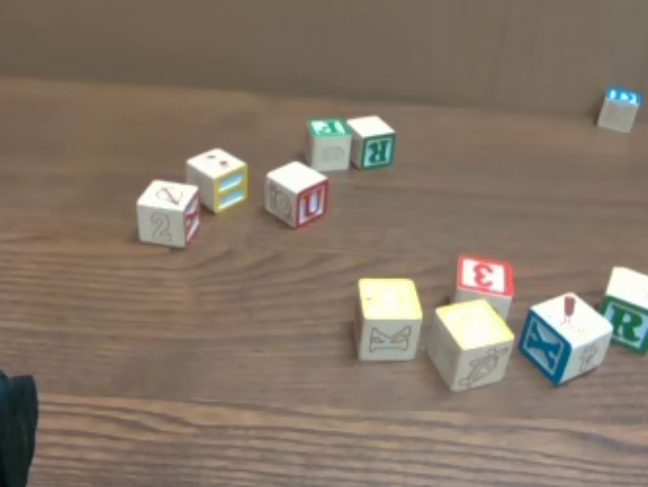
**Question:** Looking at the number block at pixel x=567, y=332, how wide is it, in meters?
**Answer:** 0.043 m or so.

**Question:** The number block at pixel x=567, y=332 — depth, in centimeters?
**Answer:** Its depth is about 31.4 cm.

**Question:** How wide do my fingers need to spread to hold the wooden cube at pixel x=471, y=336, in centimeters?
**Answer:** Around 4.4 cm across.

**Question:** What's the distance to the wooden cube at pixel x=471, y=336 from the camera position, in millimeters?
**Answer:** 306 mm.

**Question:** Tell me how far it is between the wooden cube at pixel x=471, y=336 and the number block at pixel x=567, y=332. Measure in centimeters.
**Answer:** It comes to 5.0 cm.

